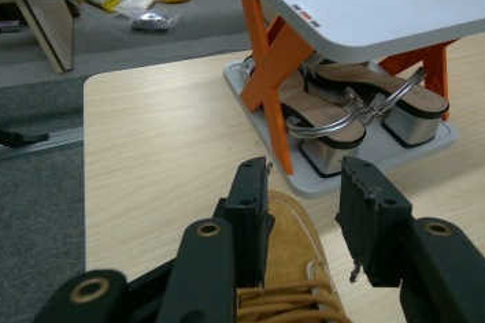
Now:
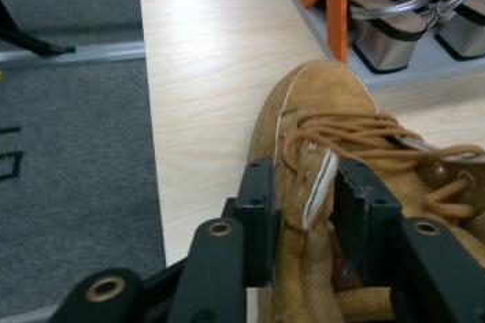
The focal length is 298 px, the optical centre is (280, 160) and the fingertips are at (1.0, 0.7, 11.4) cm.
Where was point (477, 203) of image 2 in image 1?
out of view
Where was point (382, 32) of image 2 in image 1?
[323, 142]
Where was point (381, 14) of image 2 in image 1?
[317, 134]
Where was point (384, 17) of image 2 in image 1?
[320, 135]
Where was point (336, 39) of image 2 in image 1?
[279, 151]
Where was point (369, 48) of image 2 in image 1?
[314, 152]
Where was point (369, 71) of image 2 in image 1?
[317, 176]
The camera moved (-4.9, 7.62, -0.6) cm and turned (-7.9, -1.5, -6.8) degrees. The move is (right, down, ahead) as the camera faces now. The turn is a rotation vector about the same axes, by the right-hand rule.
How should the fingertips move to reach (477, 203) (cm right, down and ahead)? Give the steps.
Same point in image 1: out of view, so can't triangulate
Depth ≈ 12.4 cm
Right of the camera = (x - centre x) × depth / focal length = (477 - 280) × 12.4 / 298 = 8.2 cm
Down from the camera = (y - centre y) × depth / focal length = (203 - 160) × 12.4 / 298 = 1.8 cm
From the fingertips = (right, down, depth) - fingertips = (8.2, 1.8, 12.4) - (1.0, 0.7, 11.4) = (7.2, 1.1, 1.0) cm
If I closed now, would that point be between the fingertips? no
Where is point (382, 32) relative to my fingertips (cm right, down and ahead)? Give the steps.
Same point in image 1: (323, 142)
Lens distortion: small
Corrected for the turn = (323, 142) rotated by (7.9, 1.5, 6.8) degrees = (336, 106)
Disparity in y = 106 - 32 = 74 px
Pixels from centre = 106 - 160 = -54 px
Depth = (focal length × move down - pixels from centre × move ahead) / disparity = (298 × 7.62 - (-54) × (-0.6)) / 74 = (2270.76 - 32.4) / 74 = 2238.36 / 74 = 30.2 cm
Right of the camera ≈ 10.5 cm
Down from the camera ≈ -13.2 cm
From the fingertips = (right, down, depth) - fingertips = (10.5, -13.2, 30.2) - (1.0, 0.7, 11.4) = (9.5, -13.9, 18.8) cm
If I closed now, would that point be between the fingertips? no
